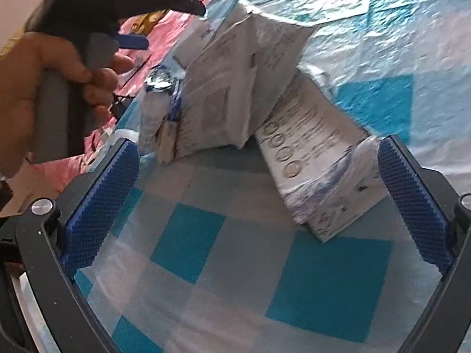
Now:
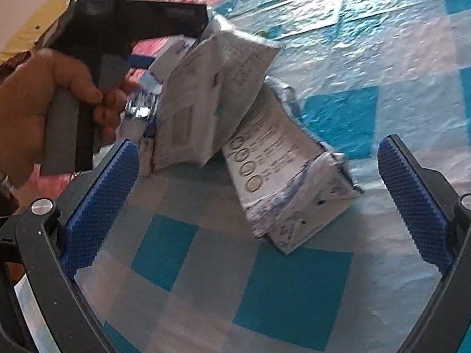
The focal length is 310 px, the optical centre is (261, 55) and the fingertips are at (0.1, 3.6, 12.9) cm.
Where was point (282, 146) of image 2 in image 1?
[322, 131]
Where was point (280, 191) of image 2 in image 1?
[322, 176]
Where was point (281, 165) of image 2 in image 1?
[321, 150]
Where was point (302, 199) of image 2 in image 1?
[348, 183]
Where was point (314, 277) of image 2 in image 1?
[353, 265]
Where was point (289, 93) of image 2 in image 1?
[324, 79]
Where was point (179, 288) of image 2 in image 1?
[205, 281]
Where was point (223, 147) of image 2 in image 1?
[256, 132]
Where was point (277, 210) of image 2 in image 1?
[320, 195]
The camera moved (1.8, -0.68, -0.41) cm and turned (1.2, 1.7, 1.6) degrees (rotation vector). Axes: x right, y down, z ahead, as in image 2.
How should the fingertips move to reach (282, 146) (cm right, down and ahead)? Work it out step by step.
Same point in image 1: (322, 131)
Lens distortion: small
Without the rotation = (322, 131) rotated by (-1.2, -1.7, -1.6) degrees = (315, 136)
Shift in x = 315 - 282 = 33 px
Pixels from centre = 315 - 261 = 54 px
Depth = (focal length * move right - pixels from centre * move ahead) / shift = (310 * 1.8 - 54 * (-0.41)) / 33 = (558 - (-22.14)) / 33 = 580.14 / 33 = 17.6 cm
Right of the camera = (x - centre x) * depth / focal length = (282 - 261) * 17.6 / 310 = 1.2 cm
Down from the camera = (y - centre y) * depth / focal length = (146 - 55) * 17.6 / 310 = 5.2 cm
Offset = (right, down, depth) - fingertips = (1.2, 5.2, 17.6) - (0.1, 3.6, 12.9) = (1.1, 1.6, 4.7) cm
Would the fingertips close on that exact spot? no
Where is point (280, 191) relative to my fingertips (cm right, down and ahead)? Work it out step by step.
Same point in image 1: (322, 176)
Lens distortion: too large to triangulate
Depth: about 14.2 cm
Right of the camera: about 0.9 cm
Down from the camera: about 6.7 cm
Offset = (right, down, depth) - fingertips = (0.9, 6.7, 14.2) - (0.1, 3.6, 12.9) = (0.8, 3.1, 1.3) cm
Would the fingertips close on that exact spot? no
